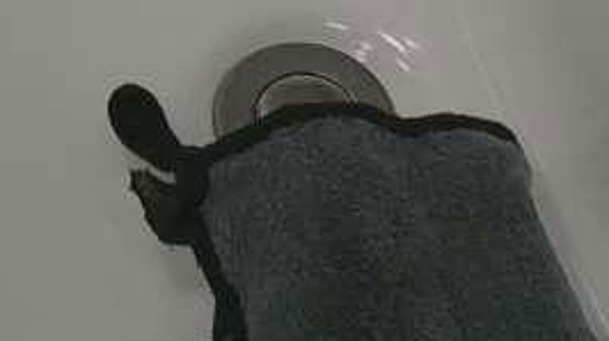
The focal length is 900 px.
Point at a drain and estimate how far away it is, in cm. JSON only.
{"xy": [294, 74], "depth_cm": 29.7}
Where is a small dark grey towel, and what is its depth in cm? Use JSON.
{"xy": [376, 248], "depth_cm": 21.8}
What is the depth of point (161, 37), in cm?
29.2
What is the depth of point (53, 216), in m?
0.25
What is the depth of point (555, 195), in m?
0.26
